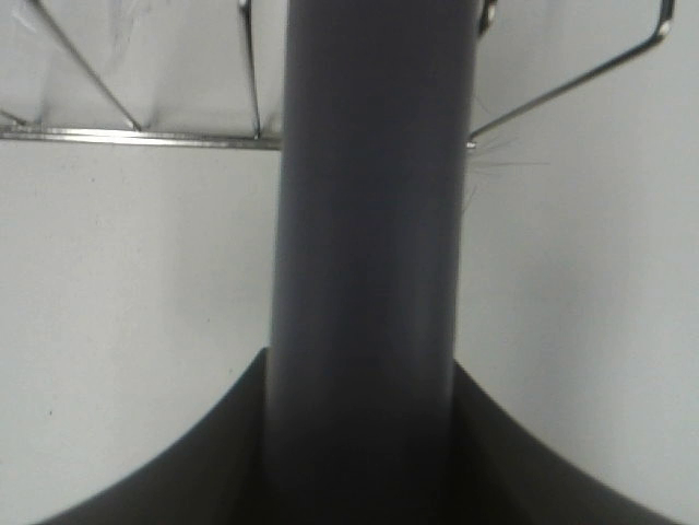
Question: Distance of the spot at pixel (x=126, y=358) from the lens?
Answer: 19.2 cm

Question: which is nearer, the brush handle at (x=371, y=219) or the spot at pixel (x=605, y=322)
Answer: The brush handle at (x=371, y=219)

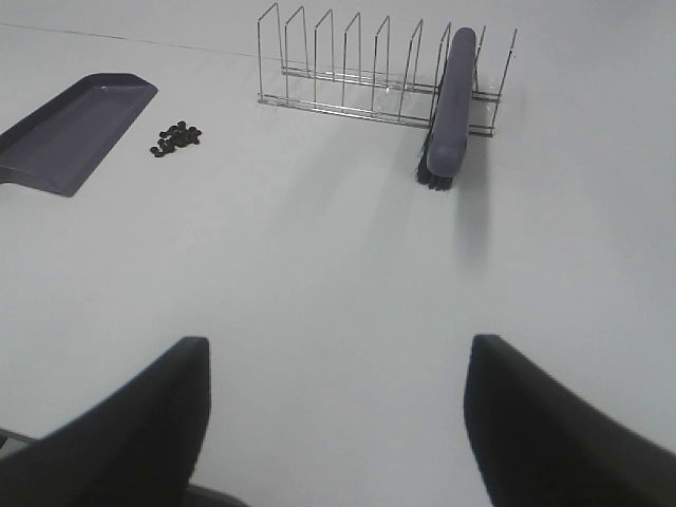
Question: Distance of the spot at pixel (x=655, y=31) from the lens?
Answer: 82.5 cm

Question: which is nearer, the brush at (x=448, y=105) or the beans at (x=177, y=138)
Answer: The brush

